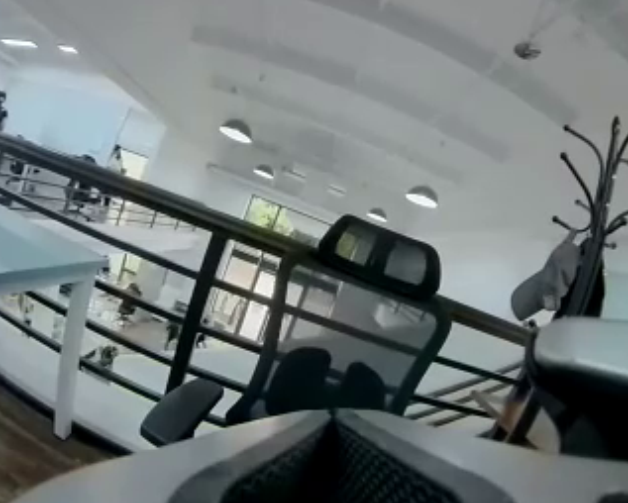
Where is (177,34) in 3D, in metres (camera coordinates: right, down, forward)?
(-1.927, -3.036, 3.470)

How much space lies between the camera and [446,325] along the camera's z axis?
0.79m

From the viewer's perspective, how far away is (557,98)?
2.60 meters

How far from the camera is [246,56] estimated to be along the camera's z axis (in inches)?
152.92

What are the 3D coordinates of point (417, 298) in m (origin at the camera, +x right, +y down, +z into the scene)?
(0.290, 0.131, 0.805)

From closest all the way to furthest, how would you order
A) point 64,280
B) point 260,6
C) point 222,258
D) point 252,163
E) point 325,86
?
point 64,280, point 222,258, point 260,6, point 325,86, point 252,163

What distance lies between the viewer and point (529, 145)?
3591 millimetres

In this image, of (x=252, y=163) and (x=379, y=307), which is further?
(x=252, y=163)

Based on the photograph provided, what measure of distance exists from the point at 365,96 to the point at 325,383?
4.30 meters

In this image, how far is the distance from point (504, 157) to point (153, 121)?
6063 mm

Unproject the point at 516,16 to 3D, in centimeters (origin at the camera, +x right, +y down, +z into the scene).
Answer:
(182.4, -218.3, 199.4)

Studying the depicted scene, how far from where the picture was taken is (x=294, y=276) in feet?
2.71

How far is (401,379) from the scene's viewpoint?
2.522ft

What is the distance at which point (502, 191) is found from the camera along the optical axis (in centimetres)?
459.4

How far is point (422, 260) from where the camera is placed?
81.1 centimetres

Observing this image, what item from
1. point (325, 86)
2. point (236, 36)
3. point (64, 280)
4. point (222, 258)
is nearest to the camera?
point (64, 280)

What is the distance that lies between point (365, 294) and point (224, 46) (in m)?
4.48

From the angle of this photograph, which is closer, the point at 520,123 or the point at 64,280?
the point at 64,280

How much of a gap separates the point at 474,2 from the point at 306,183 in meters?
4.24

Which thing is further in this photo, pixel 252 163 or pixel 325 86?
pixel 252 163

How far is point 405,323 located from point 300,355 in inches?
12.09

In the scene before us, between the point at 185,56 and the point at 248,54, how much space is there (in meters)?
1.03

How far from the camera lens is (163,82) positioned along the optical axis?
4491 millimetres
